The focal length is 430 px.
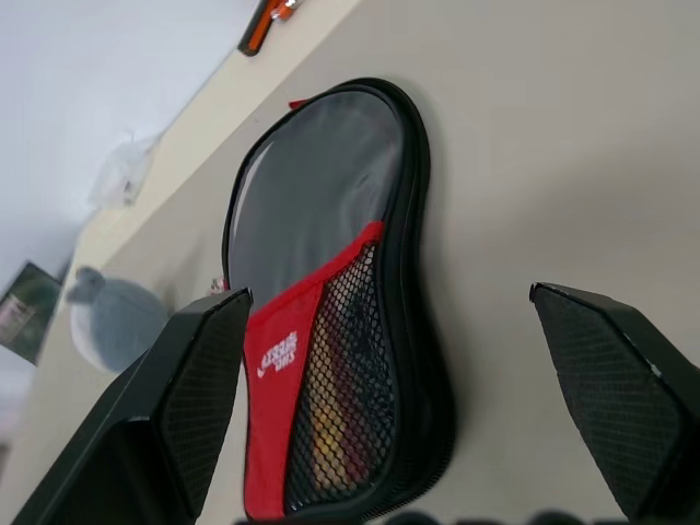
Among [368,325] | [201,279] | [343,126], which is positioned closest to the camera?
[368,325]

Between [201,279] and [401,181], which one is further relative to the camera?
[201,279]

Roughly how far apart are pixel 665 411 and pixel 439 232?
15.7cm

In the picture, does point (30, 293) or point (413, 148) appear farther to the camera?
point (30, 293)

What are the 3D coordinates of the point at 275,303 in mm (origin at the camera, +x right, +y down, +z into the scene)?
(-41, 24, 254)

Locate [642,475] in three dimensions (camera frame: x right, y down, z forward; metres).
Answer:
(0.047, 0.034, 0.067)

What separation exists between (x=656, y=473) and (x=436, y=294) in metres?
0.139

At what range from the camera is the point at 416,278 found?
205 millimetres

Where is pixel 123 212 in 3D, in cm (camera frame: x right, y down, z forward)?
(-35.1, -7.9, 67.4)

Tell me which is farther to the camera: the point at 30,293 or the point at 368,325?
the point at 30,293

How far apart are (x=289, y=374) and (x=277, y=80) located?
32.8 centimetres

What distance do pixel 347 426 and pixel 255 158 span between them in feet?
0.826

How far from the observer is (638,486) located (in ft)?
0.224

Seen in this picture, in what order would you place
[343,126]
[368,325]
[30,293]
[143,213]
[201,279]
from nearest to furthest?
[368,325] < [343,126] < [201,279] < [143,213] < [30,293]

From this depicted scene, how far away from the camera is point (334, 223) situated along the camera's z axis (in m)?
0.254

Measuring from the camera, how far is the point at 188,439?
66mm

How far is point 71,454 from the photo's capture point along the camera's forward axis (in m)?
0.055

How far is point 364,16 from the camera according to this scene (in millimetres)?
349

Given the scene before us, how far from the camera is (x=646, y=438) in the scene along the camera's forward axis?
65 millimetres

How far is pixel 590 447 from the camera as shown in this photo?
0.082 meters

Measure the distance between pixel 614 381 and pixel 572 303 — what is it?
0.018 metres

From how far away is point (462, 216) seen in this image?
0.208 m

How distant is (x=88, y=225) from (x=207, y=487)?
0.884 meters
